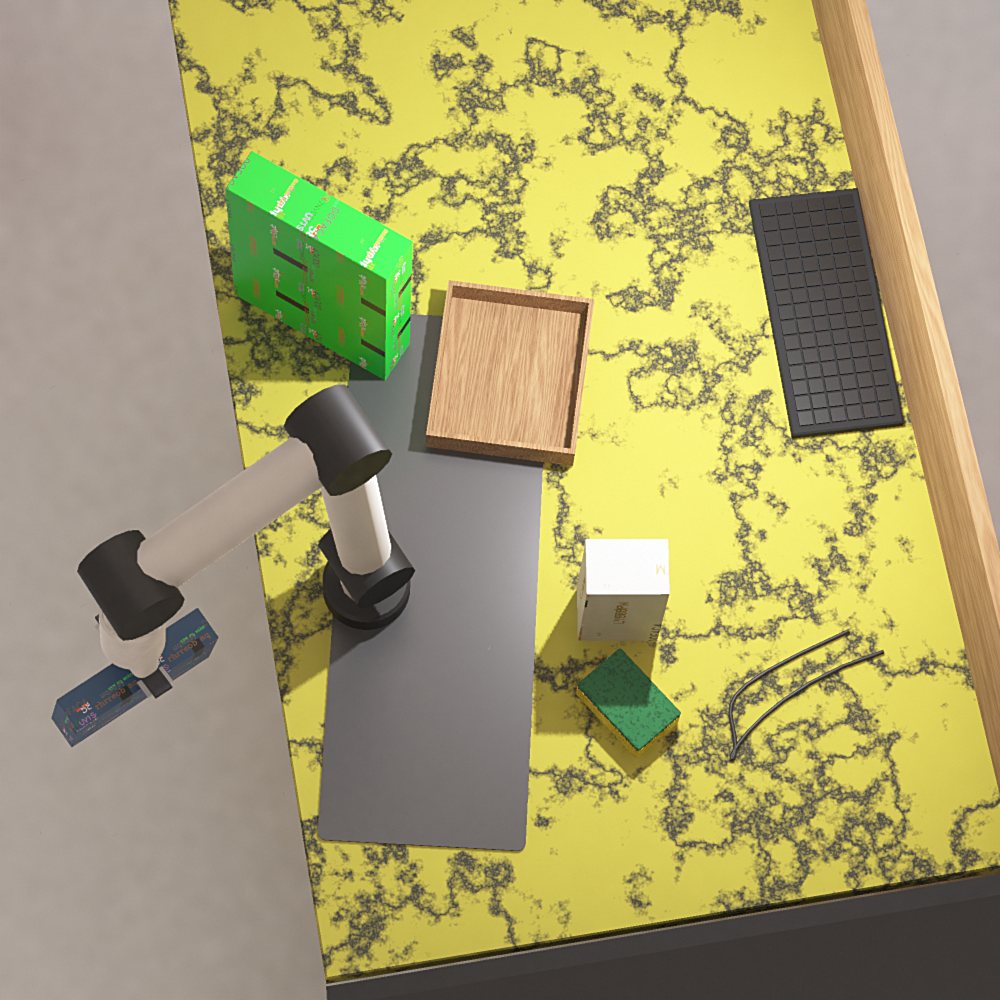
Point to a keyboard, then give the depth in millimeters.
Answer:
(825, 313), 3825 millimeters

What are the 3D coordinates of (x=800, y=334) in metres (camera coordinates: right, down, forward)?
(0.348, -0.192, 3.818)

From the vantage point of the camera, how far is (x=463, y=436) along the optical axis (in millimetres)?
3729

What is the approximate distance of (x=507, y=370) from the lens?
3797mm

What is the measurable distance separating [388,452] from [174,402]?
4.911 feet

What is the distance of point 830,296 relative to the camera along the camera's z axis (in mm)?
3833

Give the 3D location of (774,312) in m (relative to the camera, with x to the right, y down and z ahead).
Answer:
(0.319, -0.218, 3.827)

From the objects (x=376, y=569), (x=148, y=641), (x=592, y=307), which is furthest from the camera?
(x=592, y=307)

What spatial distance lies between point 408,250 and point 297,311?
9.82 inches

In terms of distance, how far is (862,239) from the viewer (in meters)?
3.864

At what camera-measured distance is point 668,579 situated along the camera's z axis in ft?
11.645

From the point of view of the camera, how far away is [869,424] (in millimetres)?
3782

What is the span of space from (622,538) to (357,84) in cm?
64.9

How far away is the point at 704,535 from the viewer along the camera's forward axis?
147.28 inches

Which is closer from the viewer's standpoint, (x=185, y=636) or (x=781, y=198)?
(x=185, y=636)

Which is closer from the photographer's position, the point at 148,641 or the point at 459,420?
the point at 148,641

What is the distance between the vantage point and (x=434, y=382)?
3.751 meters

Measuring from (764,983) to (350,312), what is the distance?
872 millimetres
